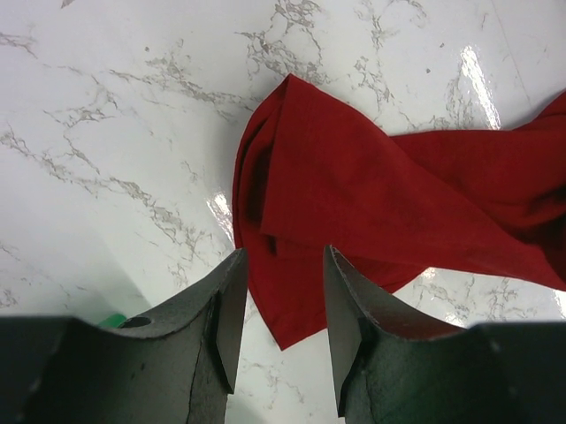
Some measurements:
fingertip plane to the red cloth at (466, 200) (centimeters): 8.8
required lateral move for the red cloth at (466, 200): right
